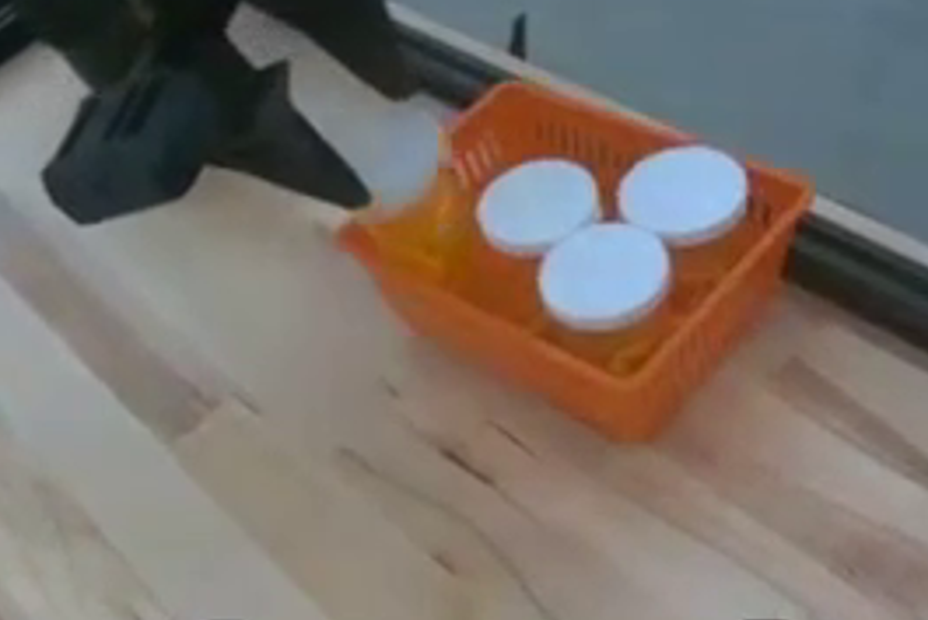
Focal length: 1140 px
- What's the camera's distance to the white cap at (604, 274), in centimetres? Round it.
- 39 centimetres.
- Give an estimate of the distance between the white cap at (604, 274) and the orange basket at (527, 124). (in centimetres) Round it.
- 13 centimetres.
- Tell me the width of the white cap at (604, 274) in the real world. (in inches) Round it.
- 2 inches.
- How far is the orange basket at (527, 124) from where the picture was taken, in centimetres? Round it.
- 49 centimetres.
